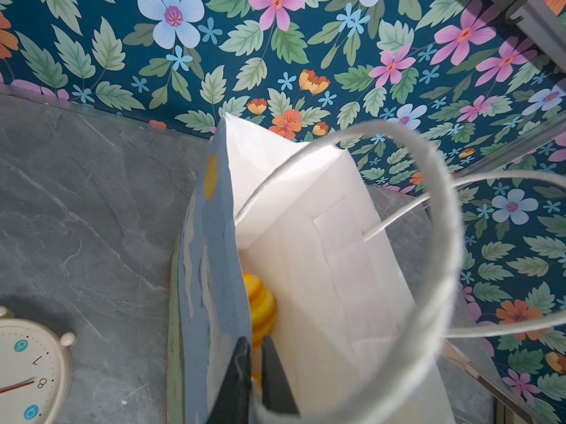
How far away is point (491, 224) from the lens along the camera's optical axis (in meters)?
0.732

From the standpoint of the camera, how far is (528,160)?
691 mm

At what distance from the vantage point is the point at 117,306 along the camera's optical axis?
28.4 centimetres

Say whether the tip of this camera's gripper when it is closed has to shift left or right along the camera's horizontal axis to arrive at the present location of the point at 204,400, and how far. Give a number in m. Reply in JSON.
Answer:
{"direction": "left", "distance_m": 0.037}

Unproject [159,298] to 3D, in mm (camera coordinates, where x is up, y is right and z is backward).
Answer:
(-113, -175, -314)

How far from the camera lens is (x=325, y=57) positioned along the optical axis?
0.420 m

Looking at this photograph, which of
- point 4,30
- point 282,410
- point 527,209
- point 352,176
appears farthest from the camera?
point 527,209

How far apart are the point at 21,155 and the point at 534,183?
1.069 m

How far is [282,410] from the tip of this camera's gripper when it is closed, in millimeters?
35

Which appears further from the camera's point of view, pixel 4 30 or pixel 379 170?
pixel 379 170

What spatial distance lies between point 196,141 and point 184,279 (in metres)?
0.343

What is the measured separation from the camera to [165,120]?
0.454 metres

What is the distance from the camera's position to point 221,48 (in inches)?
14.67

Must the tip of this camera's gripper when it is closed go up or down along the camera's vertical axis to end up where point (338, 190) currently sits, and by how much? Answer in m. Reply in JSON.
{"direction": "up", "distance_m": 0.069}

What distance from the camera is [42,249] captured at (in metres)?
0.267

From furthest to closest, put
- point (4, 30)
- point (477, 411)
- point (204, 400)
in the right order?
1. point (477, 411)
2. point (4, 30)
3. point (204, 400)

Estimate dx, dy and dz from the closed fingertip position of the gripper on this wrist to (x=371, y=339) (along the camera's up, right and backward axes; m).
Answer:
(-0.037, 0.076, -0.091)

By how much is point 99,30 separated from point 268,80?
0.263 metres

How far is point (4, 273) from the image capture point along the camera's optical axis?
0.785ft

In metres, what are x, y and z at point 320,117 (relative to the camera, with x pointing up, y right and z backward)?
(0.189, 0.075, -0.521)

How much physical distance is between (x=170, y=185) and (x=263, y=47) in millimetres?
265

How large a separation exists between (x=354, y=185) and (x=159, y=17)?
0.356m

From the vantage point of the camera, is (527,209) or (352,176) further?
(527,209)

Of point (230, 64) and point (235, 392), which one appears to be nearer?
point (235, 392)

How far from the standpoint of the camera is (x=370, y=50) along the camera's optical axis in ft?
1.395

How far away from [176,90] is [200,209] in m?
0.344

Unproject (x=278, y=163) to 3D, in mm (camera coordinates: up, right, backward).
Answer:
(39, -6, -210)
